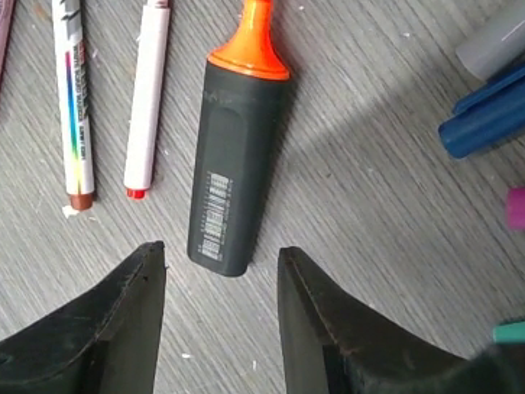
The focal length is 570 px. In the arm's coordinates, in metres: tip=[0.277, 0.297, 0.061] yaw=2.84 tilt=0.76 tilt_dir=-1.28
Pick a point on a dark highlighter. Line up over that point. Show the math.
Dark highlighter: pixel (236, 175)
Spot straight below the gripper: (291, 206)
Offset right in the image ≈ -0.014 m
Offset up in the image ≈ 0.012 m
Image right, in the arm's axes = (cos(yaw), sin(yaw)) = (cos(2.84), sin(2.84)) = (-0.955, 0.297)
Image up, in the arm's axes = (-sin(yaw), cos(yaw)) = (-0.297, -0.955)
Move = offset right × image right + offset up × image up = -0.014 × (-0.955, 0.297) + 0.012 × (-0.297, -0.955) = (0.010, -0.016) m
Goal = tip + move = (0.277, 0.297) + (0.010, -0.016) = (0.287, 0.281) m
Distance to move = √(0.010² + (-0.016)²) = 0.019 m
Lined up to begin with (within 0.02 m)? 0.019 < 0.02, so yes
